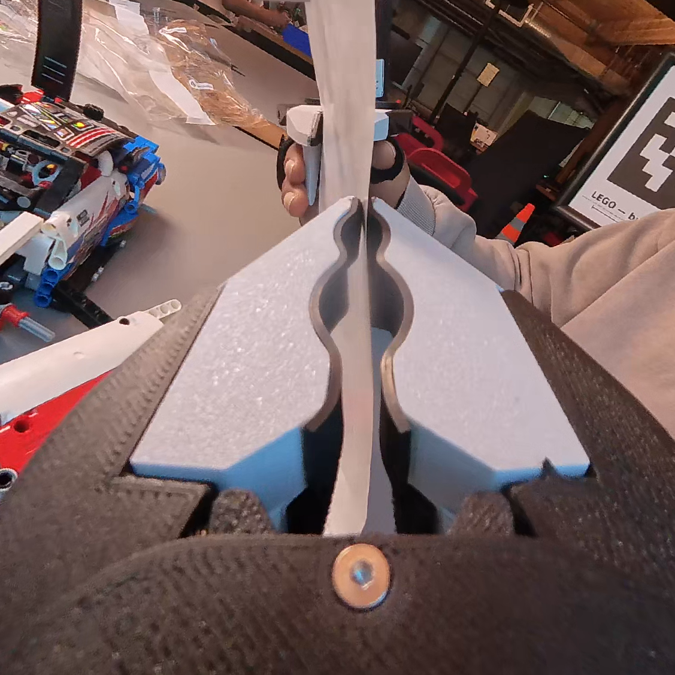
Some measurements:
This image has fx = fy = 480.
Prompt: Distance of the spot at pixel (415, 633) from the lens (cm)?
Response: 5.2 centimeters

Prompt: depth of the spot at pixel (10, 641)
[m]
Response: 0.057 meters

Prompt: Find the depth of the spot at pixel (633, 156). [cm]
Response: 69.6 centimeters

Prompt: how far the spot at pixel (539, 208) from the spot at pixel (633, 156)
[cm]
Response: 283.6 centimeters

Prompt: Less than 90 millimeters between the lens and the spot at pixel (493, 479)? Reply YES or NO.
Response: YES

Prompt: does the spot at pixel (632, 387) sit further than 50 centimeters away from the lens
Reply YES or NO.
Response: NO

